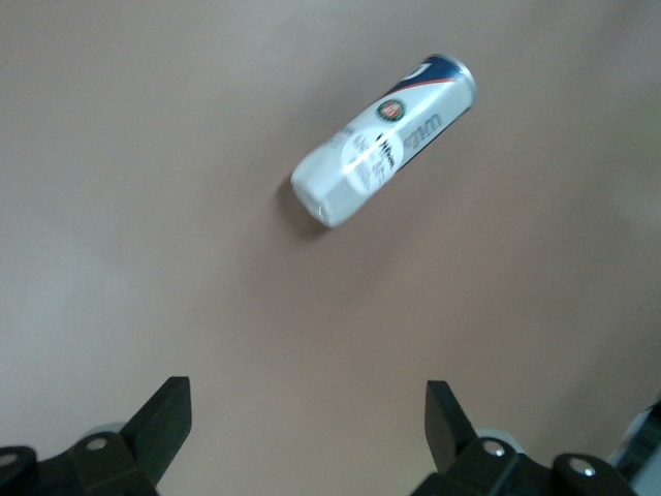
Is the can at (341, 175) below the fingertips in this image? no
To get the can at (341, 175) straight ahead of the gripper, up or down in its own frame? up
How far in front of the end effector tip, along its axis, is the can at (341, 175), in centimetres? 24 cm
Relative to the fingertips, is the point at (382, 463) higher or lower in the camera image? lower
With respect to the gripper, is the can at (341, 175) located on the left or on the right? right
